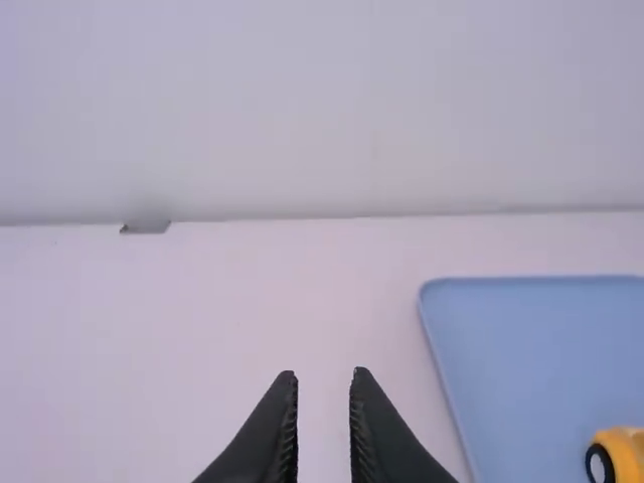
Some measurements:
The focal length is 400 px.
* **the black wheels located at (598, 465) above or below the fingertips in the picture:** below
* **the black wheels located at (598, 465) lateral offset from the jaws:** 7.0 in right
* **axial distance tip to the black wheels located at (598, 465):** 3.9 in
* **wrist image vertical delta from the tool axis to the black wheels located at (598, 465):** 6.6 in down
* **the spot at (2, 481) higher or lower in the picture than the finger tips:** lower
